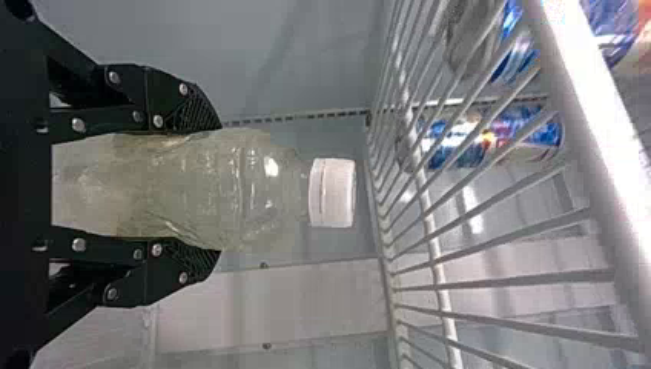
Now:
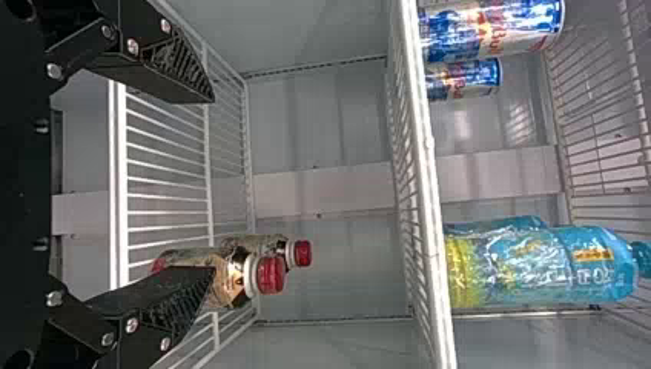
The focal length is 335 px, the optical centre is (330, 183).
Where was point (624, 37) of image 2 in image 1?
out of view
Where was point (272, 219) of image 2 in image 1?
[187, 353]
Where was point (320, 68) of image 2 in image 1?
[275, 123]
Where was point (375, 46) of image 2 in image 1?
[355, 96]
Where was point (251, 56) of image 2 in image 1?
hidden
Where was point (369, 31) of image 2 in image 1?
[351, 70]
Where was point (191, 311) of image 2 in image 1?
on the gripper
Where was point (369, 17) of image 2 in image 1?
[355, 45]
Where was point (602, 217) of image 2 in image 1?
out of view
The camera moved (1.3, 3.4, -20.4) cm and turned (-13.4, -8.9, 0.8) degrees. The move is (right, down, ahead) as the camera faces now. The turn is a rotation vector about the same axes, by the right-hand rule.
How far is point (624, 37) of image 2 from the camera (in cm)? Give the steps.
In image 1: out of view, so can't triangulate
Estimated depth ≈ 41.5 cm
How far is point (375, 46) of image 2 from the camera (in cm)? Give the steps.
In image 1: (355, 96)
Lens distortion: small
With the camera's turn undone = (355, 96) rotated by (13.4, 8.9, -0.8) degrees = (412, 1)
Parallax in y = 1 − 46 = -45 px
Pixels from centre = 1 − 183 = -182 px
Depth = (focal length × move down − pixels from centre × move ahead) ÷ parallax = (335 × 3.4 − (-182) × (-20.4)) ÷ (-45) = (1139 − 3712.8) ÷ (-45) = -2573.8 ÷ (-45) = 57.2 cm
